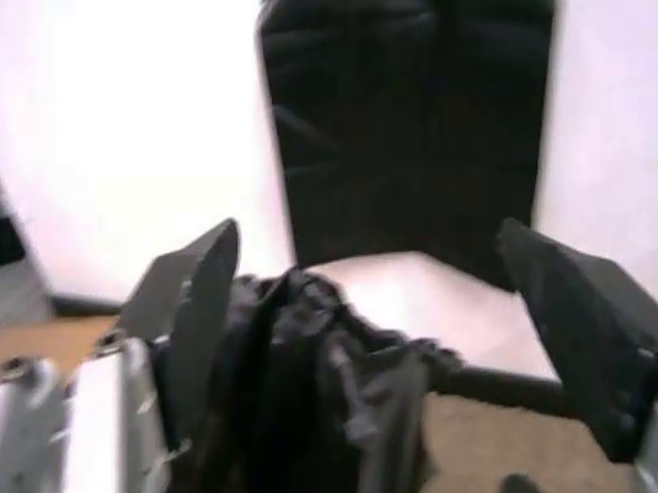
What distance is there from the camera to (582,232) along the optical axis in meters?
0.477

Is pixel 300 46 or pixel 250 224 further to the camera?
pixel 250 224

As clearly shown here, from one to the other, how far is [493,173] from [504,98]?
0.208 ft

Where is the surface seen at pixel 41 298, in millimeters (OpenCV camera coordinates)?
(-699, 94, 959)

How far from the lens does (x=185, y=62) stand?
527 mm

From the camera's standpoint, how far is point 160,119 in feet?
1.909

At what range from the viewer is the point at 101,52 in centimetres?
56.0

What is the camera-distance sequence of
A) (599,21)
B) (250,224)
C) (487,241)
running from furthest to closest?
(250,224)
(487,241)
(599,21)

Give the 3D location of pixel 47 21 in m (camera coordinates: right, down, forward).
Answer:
(-0.406, -0.243, 0.562)

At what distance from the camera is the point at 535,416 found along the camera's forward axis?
61.2 centimetres

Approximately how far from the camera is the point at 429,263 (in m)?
0.557

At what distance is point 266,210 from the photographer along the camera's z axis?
0.601 metres

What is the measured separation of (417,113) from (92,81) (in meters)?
0.481

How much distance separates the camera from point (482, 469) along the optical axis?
0.575m

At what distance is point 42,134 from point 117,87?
20.0 cm

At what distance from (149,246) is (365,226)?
16.32 inches

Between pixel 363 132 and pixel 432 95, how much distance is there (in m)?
0.083

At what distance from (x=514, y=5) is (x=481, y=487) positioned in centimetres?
46.5

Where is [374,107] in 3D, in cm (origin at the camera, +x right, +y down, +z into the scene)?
(5.1, -11.6, 44.3)

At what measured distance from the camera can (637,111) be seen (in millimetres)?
404

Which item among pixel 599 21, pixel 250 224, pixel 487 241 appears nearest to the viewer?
pixel 599 21

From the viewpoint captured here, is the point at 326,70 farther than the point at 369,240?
No
